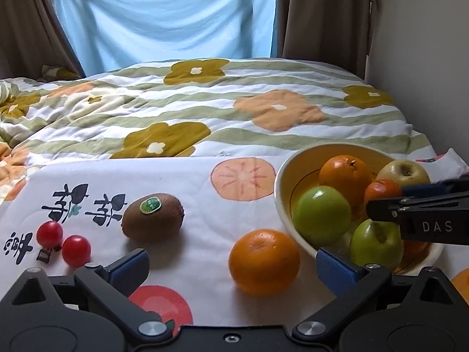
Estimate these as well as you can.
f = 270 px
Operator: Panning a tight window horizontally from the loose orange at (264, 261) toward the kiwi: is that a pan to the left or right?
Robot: left
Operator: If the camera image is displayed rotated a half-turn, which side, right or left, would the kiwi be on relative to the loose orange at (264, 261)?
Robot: right
